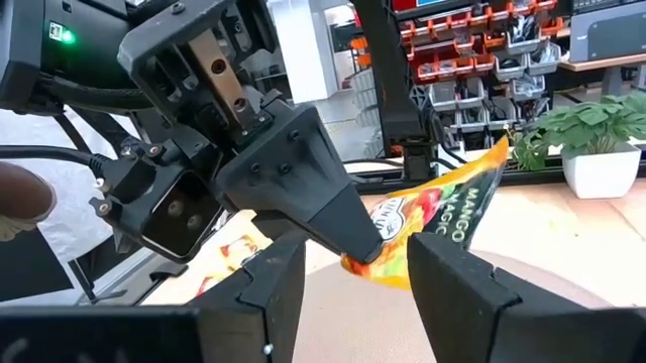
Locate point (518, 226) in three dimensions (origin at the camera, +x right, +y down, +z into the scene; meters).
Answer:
(0.254, 0.057, 0.423)

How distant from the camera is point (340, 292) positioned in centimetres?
38.0

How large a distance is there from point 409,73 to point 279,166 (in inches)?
16.70

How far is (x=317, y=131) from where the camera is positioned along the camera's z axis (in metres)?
0.159

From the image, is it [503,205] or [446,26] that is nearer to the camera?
[503,205]

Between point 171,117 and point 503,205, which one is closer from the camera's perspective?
point 171,117

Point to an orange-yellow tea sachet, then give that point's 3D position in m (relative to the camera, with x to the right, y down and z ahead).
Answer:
(435, 218), at (0.050, 0.016, 0.146)

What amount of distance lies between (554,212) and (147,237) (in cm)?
48.4

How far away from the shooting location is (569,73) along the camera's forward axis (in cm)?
174.4

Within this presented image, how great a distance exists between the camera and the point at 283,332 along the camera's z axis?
74 millimetres

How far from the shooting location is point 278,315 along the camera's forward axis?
6.8 cm

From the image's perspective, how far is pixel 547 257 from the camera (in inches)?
14.17

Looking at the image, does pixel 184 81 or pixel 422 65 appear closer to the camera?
pixel 184 81

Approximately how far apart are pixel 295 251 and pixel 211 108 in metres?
0.089

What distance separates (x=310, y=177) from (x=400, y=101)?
1.302 feet

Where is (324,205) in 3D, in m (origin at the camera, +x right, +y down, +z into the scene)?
(0.000, 0.010, 0.148)

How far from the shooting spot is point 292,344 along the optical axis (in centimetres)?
8.5

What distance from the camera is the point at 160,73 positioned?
127 millimetres
